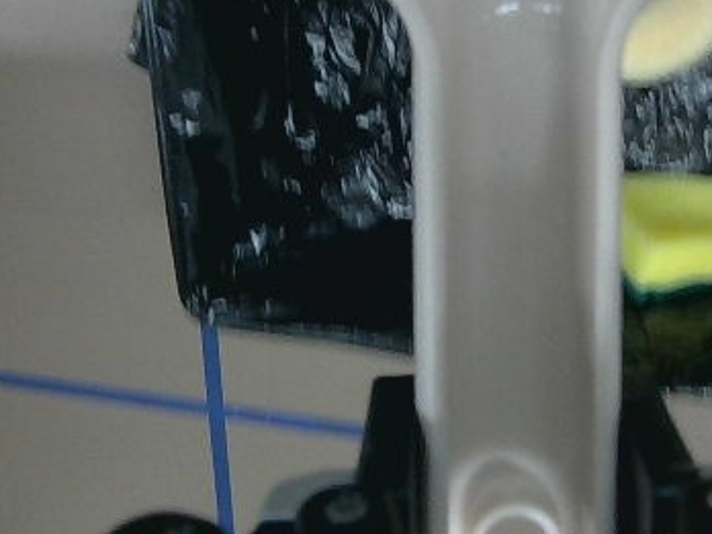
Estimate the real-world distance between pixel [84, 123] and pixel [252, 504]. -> Straight line: 0.272 m.
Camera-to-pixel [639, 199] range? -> It's about 0.409 m away.
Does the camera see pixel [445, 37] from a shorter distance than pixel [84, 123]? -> Yes.
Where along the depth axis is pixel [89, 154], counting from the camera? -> Around 0.517 m.
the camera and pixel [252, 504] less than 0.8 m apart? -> Yes.
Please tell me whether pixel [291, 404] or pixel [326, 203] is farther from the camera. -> I think pixel [291, 404].
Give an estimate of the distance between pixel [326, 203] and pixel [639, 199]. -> approx 0.142 m
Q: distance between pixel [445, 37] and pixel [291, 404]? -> 0.466 m
